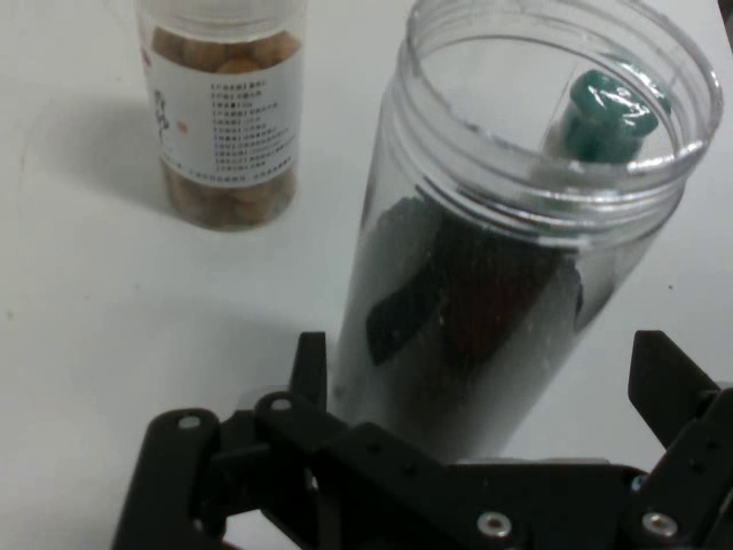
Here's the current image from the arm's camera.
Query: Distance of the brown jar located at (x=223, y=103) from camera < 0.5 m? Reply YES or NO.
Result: YES
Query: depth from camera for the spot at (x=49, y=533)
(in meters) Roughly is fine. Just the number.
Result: 0.24
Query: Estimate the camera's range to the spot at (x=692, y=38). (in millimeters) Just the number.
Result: 468
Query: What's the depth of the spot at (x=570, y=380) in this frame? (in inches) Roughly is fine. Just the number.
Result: 12
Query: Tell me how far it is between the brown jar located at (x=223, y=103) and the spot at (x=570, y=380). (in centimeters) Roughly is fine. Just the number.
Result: 18
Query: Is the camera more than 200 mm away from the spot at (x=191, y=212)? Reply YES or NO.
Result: YES
